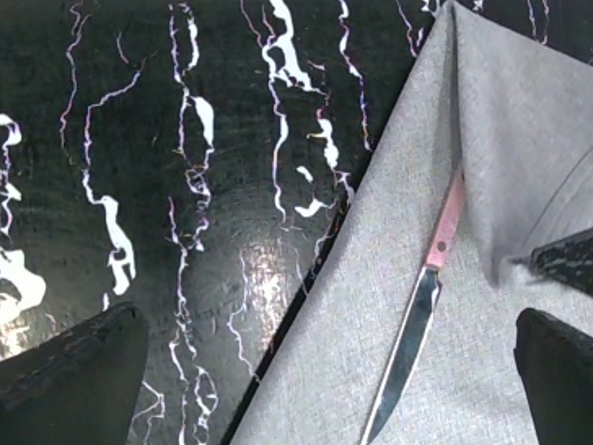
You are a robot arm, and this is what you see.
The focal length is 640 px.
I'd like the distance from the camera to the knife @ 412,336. about 38.7 cm
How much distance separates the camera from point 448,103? about 39.2 cm
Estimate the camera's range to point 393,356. about 38.3 cm
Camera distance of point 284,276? about 36.9 cm
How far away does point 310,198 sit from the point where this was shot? about 37.2 cm
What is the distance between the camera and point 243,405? about 36.3 cm
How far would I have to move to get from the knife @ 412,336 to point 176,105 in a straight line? about 19.4 cm
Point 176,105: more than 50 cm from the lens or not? no
